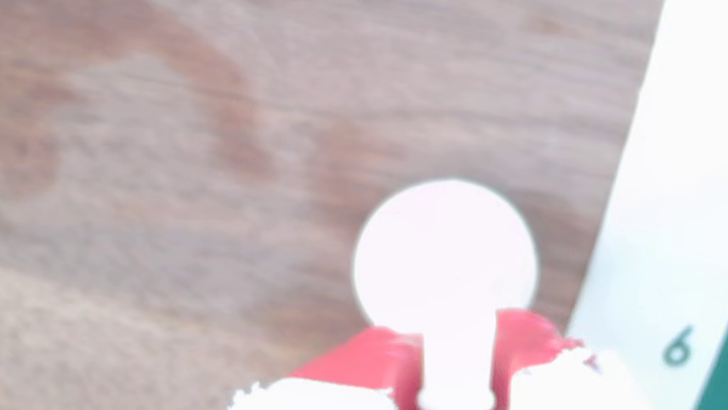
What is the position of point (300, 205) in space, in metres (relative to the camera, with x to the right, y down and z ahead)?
(-0.008, 0.000, 0.133)

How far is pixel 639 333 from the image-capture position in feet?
0.447

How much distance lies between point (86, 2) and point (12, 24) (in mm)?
11

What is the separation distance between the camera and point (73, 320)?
0.466 feet

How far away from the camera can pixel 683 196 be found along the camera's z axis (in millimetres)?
129

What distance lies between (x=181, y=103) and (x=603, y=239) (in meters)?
0.056

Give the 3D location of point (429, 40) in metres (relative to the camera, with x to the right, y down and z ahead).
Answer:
(0.008, -0.020, 0.124)

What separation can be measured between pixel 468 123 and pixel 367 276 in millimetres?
23

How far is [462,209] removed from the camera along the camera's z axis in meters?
0.129

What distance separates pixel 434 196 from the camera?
0.130 meters

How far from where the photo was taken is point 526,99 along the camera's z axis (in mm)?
126

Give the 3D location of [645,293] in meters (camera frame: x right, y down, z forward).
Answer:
(0.037, 0.012, 0.134)

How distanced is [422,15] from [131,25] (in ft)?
0.117

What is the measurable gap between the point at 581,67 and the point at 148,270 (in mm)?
62

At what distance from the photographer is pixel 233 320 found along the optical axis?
0.140 m

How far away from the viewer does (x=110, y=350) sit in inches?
5.64

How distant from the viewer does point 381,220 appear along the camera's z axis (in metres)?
0.131
